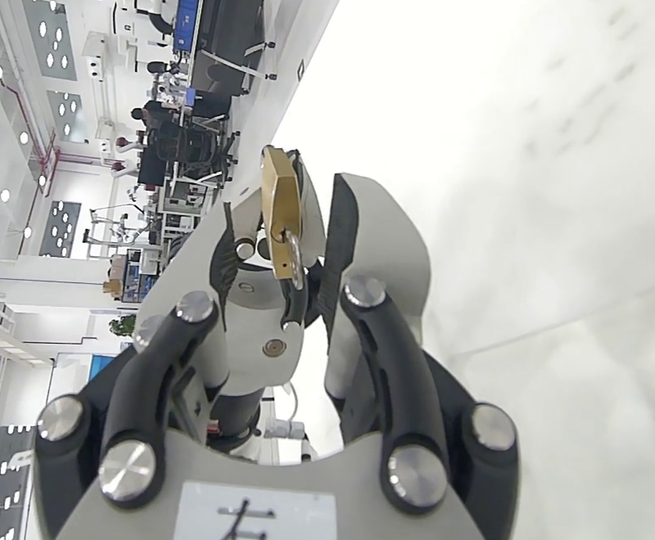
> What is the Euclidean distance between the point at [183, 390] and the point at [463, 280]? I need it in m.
0.185 metres.
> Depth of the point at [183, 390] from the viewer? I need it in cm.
8.0 centimetres.
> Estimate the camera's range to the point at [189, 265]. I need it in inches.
4.1 inches.
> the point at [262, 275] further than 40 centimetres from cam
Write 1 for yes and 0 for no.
0
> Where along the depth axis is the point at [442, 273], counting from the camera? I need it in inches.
9.7 inches.
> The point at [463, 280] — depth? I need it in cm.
23.2 centimetres.
